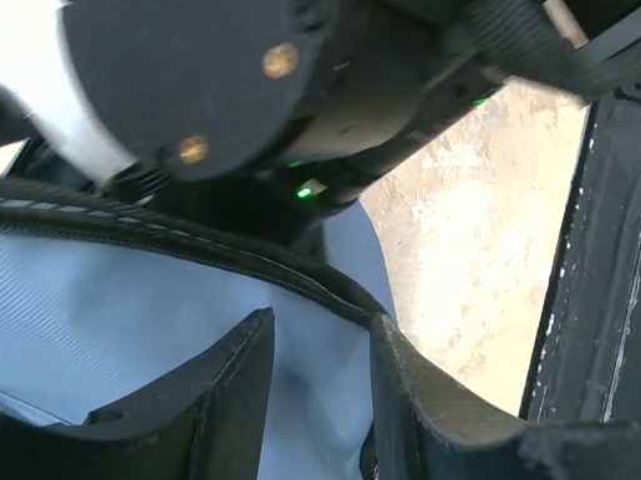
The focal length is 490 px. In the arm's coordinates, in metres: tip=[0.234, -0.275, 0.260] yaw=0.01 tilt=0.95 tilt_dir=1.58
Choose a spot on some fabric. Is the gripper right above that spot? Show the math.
Fabric: at (61, 326)
Where the gripper would land: (332, 305)
Error right in the image ≈ -0.080 m
Error up in the image ≈ -0.002 m
Image right, in the arm's axes = (cos(yaw), sin(yaw)) = (cos(0.01), sin(0.01)) = (1.000, 0.010)
Image up, in the arm's axes = (-sin(yaw), cos(yaw)) = (-0.010, 1.000)
Move = error right × image right + error up × image up = -0.080 × (1.000, 0.010) + (-0.002) × (-0.010, 1.000) = (-0.080, -0.003) m
Goal = tip + move = (0.234, -0.275) + (-0.080, -0.003) = (0.154, -0.278) m
Distance to move = √((-0.080)² + (-0.003)²) = 0.080 m
Lined up (within 0.02 m)? 0.080 ≥ 0.02, so no
